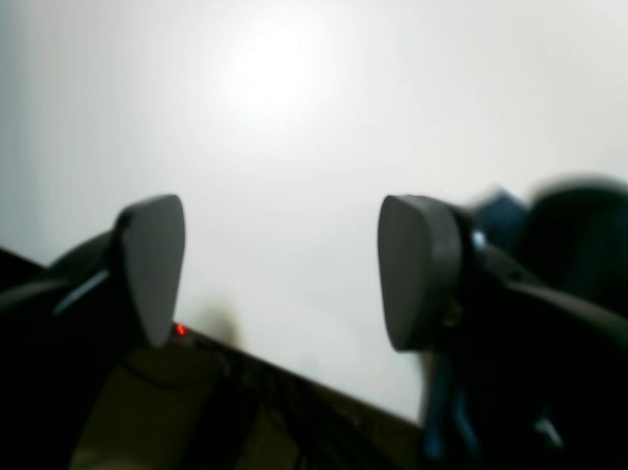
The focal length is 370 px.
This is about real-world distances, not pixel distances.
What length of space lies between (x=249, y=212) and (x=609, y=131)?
0.297 m

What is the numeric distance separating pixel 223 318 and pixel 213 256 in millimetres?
31

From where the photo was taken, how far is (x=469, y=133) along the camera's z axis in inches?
9.60

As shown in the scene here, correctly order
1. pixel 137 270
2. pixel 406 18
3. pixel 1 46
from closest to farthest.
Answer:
pixel 137 270 < pixel 1 46 < pixel 406 18

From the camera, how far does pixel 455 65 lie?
239mm

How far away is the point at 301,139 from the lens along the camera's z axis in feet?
0.642

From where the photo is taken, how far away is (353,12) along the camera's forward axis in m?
0.208

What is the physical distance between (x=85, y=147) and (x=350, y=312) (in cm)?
15.6

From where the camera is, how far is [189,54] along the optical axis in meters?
0.172

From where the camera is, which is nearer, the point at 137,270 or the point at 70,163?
the point at 137,270

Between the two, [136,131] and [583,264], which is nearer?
[136,131]

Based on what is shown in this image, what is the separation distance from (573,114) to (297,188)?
0.228 m

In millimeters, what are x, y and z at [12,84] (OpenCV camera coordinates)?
(-124, -62, 142)

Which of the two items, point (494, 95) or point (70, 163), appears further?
point (494, 95)

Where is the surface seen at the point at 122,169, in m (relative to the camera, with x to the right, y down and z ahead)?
(-0.086, -0.030, 0.160)

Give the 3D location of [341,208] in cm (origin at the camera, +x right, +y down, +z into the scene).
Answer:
(1.5, -1.5, 20.6)

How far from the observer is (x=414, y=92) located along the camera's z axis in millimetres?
226

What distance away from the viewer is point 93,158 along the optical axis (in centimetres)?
15.5

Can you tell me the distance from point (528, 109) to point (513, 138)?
26 mm

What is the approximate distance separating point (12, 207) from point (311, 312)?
14.6cm

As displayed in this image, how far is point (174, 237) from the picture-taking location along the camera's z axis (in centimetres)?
9.7

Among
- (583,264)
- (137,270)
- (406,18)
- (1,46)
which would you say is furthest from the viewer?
(583,264)

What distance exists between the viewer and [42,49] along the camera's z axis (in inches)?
5.76
